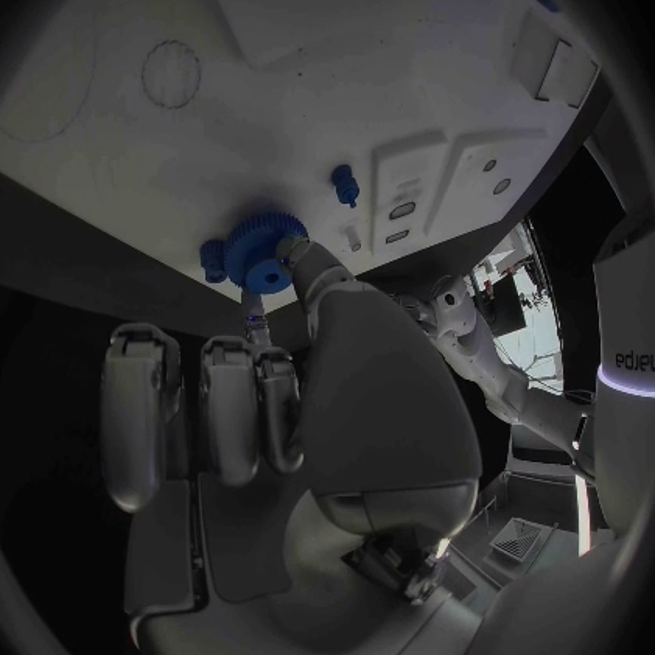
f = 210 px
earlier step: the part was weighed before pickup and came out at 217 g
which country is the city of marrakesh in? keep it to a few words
morocco

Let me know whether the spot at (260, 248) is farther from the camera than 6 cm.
Yes.

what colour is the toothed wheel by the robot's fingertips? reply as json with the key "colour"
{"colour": "blue"}

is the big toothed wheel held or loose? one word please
held

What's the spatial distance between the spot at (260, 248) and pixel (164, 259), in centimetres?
7.6 cm.

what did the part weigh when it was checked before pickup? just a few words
217 g

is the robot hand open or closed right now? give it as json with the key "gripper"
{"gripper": "closed"}

